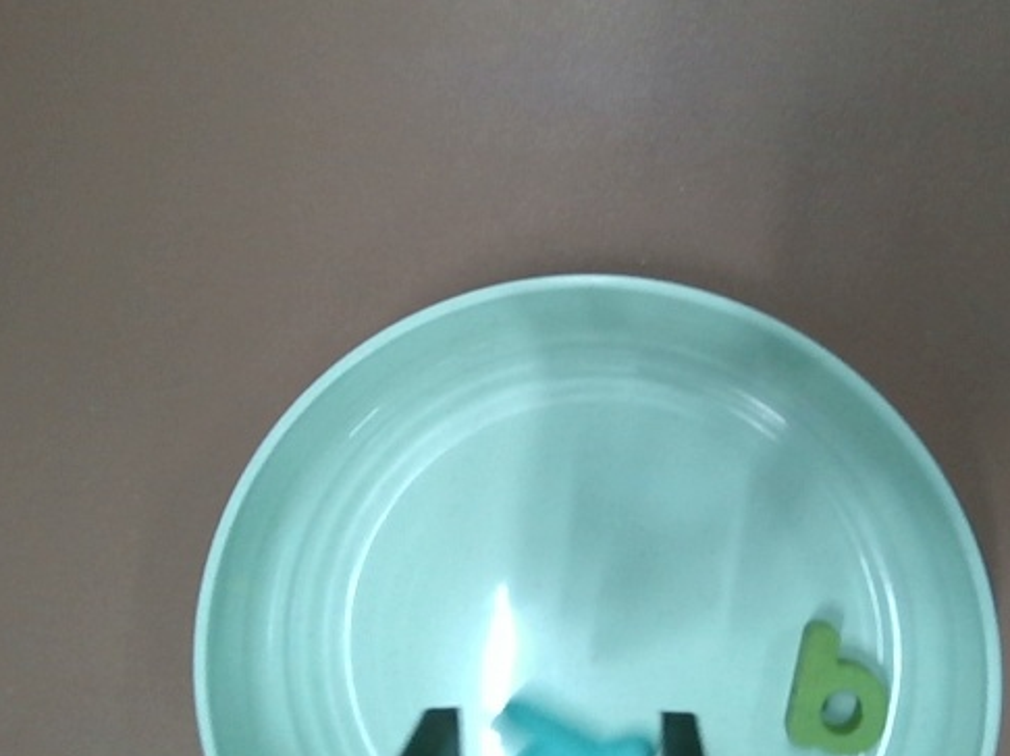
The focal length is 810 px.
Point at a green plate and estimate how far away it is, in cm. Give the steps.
Position in the image: (591, 495)
Endpoints: (201, 727), (957, 506)
Span in the image = sqrt((957 - 201)^2 + (727 - 506)^2) = 788 px
Real span: about 19.3 cm
Depth = focal length * real span / span in the image = 810 * 19.3 / 788 = 19.8 cm
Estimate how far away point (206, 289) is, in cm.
22.2
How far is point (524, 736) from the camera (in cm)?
21.8
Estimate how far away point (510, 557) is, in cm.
21.4
